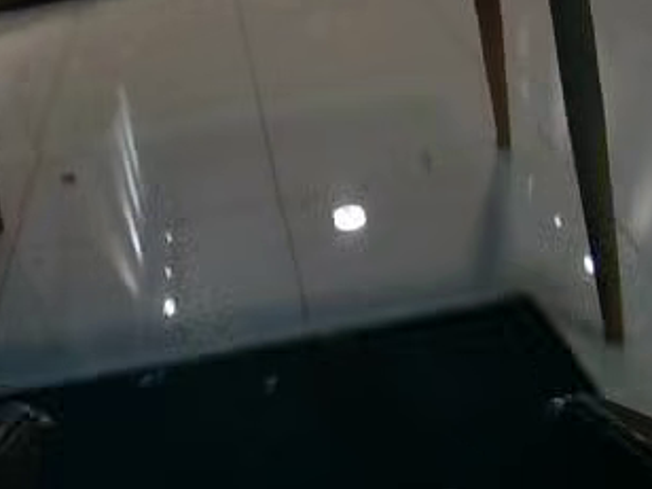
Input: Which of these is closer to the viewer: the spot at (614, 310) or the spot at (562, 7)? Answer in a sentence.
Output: The spot at (562, 7) is closest.
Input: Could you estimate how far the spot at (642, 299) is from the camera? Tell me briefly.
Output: Roughly 1411 mm from the viewpoint.
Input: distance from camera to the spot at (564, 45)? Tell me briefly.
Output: About 1156 mm from the camera.
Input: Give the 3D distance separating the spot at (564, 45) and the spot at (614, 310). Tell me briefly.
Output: About 402 mm.
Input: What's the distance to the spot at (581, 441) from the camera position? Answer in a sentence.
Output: I'd say 105 mm.
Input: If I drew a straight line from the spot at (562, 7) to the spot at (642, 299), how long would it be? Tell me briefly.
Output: Around 512 mm, point to point.
